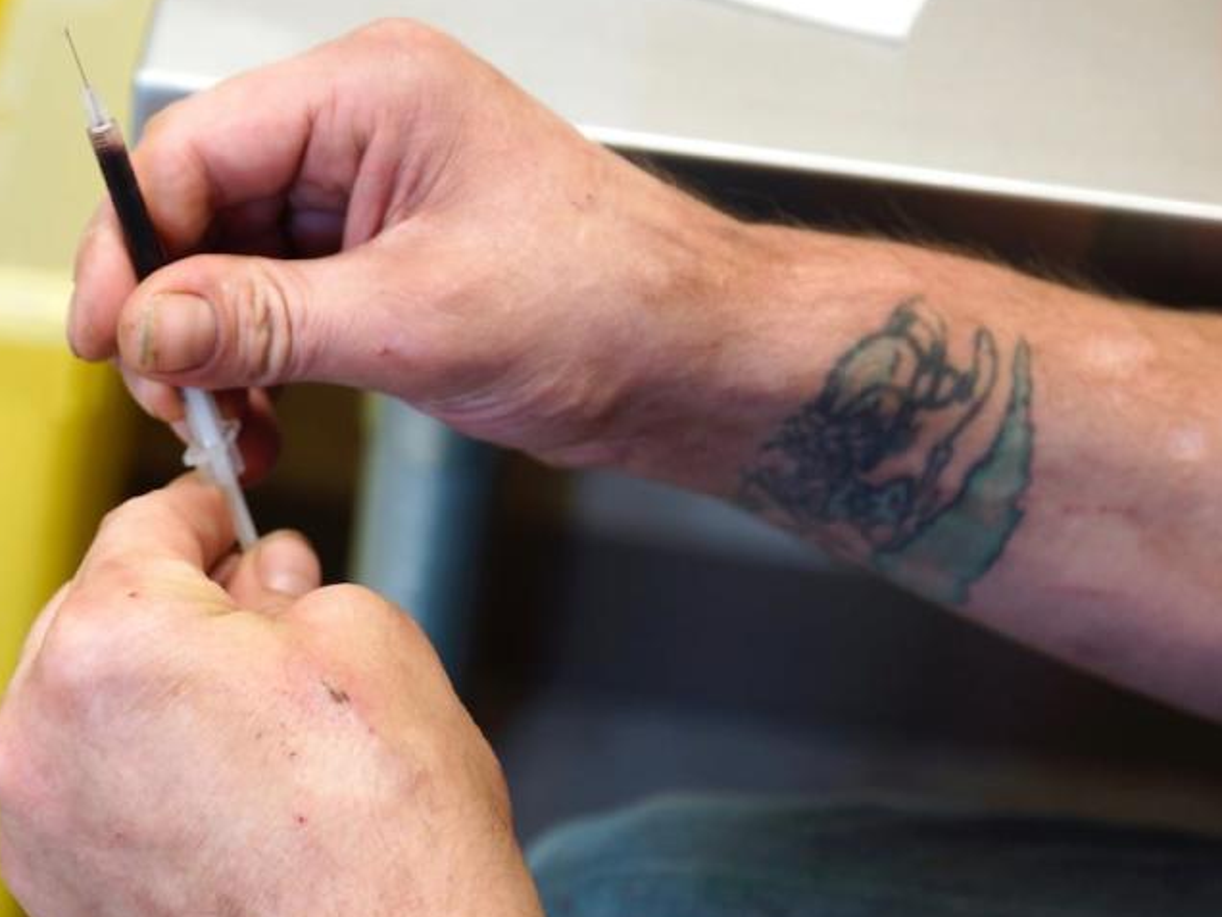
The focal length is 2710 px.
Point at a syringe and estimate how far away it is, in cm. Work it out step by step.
Location: (143, 262)
Edges: (66, 31), (250, 546)
Apparent size = √((250 − 66)² + (546 − 31)²) = 547 px
True size ≈ 11.0 cm
Depth = focal length × true size / apparent size = 2710 × 11.0 / 547 = 54.5 cm
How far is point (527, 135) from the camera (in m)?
0.565
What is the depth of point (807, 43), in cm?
62.3
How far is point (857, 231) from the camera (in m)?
0.631
